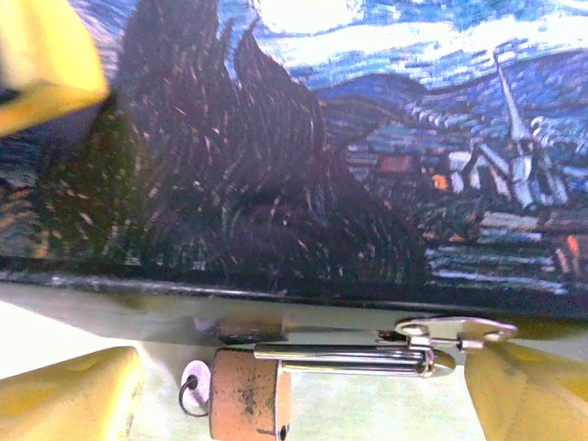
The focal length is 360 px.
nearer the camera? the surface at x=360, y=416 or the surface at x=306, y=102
The surface at x=306, y=102.
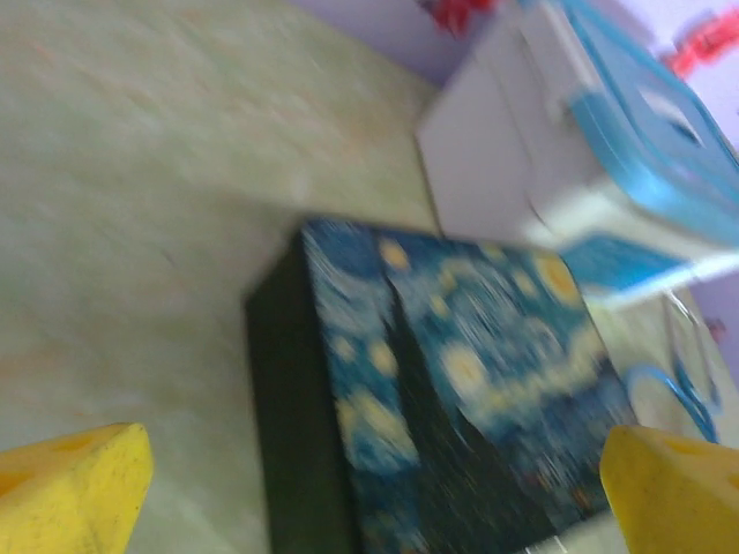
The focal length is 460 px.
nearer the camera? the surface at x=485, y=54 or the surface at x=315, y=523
The surface at x=315, y=523.
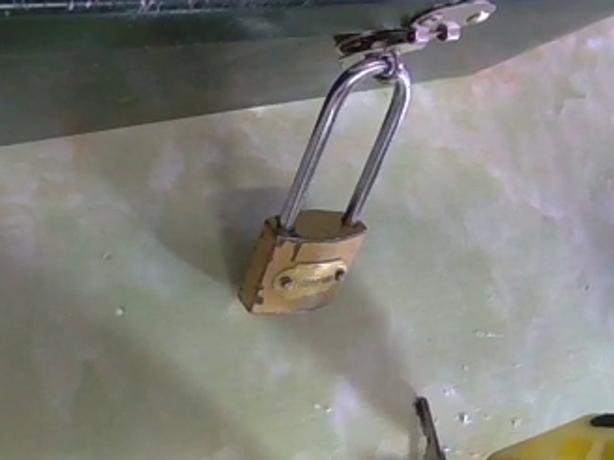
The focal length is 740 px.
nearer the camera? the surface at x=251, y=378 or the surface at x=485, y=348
The surface at x=251, y=378.
